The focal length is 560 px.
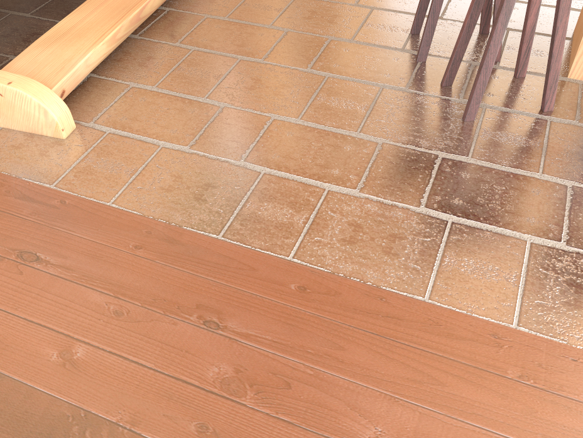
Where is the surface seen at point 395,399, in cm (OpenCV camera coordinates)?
(32, 55, 170)

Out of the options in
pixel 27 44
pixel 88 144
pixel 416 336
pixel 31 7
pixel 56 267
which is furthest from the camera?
pixel 31 7

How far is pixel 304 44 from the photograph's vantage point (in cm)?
319

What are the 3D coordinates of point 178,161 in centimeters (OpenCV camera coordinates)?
(-51, -26, 251)

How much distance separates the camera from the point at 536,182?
2.34m

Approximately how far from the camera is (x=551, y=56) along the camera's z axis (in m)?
2.48

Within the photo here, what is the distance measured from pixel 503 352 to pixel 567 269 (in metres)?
0.46

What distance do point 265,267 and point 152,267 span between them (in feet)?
1.39

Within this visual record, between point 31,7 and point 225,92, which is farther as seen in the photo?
point 31,7

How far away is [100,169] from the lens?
2.49m

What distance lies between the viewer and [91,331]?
1.90m

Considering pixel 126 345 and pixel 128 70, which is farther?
pixel 128 70

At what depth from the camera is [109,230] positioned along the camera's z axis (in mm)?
2230

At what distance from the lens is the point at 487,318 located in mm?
1886

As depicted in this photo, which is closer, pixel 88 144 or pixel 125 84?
pixel 88 144

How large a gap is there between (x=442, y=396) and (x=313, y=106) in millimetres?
1577

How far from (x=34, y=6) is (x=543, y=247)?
3386mm

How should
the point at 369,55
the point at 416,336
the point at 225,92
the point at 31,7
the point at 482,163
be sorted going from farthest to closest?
the point at 31,7 → the point at 369,55 → the point at 225,92 → the point at 482,163 → the point at 416,336

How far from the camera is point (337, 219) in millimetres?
2228

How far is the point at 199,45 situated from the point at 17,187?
1.35 m

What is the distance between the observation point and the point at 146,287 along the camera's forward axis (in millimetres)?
2025

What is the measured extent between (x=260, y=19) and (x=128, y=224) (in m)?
1.77

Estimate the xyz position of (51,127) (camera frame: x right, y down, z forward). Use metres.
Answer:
(-1.12, -0.43, 2.62)
